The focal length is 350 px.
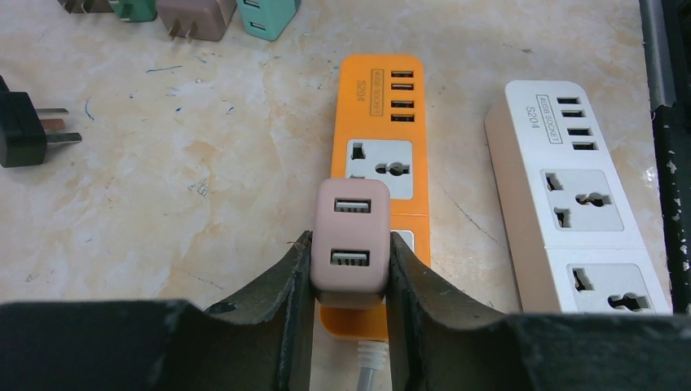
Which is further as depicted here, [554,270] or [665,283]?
[665,283]

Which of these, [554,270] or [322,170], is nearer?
[554,270]

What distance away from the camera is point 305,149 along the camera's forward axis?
0.717ft

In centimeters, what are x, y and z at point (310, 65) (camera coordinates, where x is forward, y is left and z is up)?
(24.7, 2.9, 9.1)

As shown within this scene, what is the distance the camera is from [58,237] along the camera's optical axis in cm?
19.2

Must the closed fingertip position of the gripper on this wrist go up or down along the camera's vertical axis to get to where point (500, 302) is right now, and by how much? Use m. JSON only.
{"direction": "down", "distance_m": 0.036}

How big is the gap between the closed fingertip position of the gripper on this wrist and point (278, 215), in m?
0.066

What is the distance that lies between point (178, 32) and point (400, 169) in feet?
0.627

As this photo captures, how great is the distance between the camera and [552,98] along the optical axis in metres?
0.200

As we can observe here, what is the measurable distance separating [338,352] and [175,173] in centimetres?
13.9

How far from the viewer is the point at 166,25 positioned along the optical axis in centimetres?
24.6

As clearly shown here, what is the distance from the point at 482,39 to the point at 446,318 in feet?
0.837

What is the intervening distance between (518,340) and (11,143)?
248 millimetres

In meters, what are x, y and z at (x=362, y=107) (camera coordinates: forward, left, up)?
(0.194, -0.006, 0.048)

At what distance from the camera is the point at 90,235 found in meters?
0.192

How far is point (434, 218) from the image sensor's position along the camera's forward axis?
7.91 inches

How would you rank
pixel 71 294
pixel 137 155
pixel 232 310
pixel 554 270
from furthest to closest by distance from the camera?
pixel 137 155 → pixel 71 294 → pixel 554 270 → pixel 232 310

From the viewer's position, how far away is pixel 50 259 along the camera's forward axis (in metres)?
0.187

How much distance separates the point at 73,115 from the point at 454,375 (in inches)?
10.73

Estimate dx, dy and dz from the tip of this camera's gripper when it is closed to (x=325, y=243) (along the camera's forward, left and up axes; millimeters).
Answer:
(-35, 8, 4)

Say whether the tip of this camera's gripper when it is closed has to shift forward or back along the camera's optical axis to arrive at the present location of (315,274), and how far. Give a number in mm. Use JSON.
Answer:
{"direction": "back", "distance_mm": 39}

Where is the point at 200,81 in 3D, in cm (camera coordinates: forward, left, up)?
(23.9, 10.3, 7.8)

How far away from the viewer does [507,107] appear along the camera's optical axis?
0.199 metres

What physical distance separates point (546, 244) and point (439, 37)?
6.88 inches

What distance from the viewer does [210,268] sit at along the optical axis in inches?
7.35

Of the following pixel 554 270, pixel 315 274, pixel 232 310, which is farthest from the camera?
pixel 554 270

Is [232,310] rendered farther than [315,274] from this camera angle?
No
